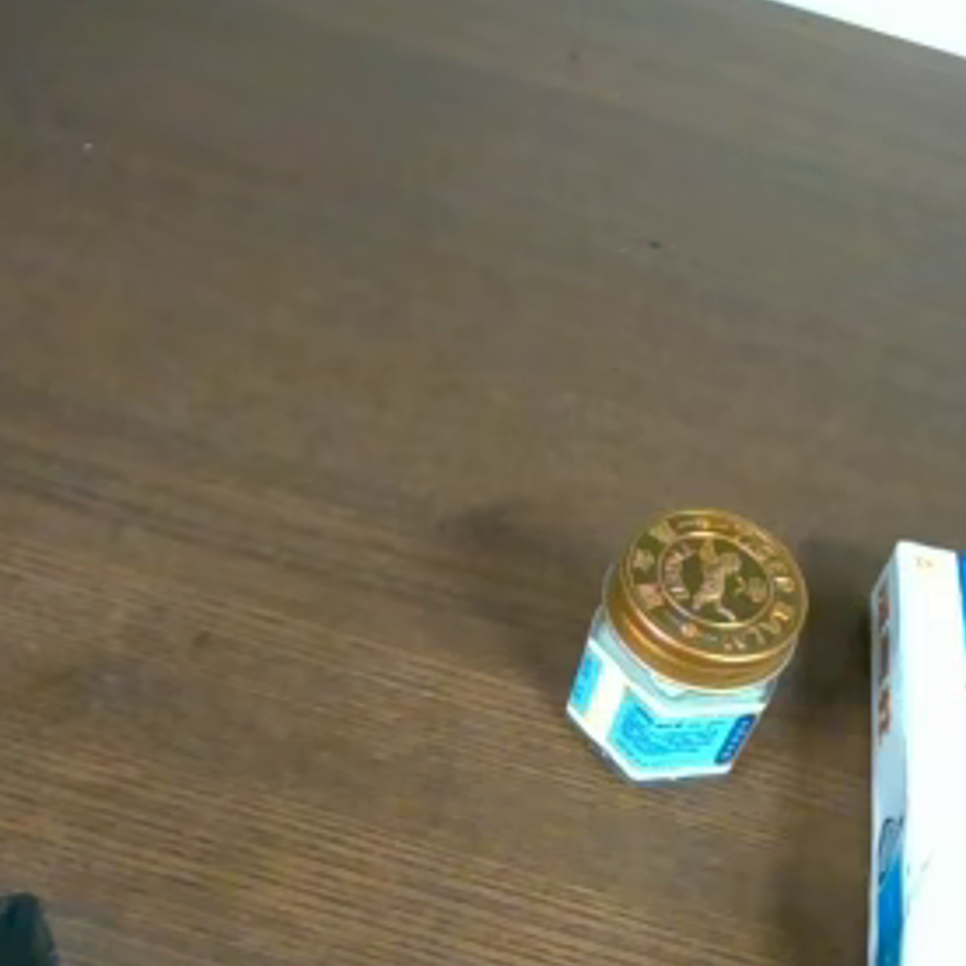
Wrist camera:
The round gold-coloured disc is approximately 4 centimeters in width.
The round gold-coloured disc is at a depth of 22 centimeters.
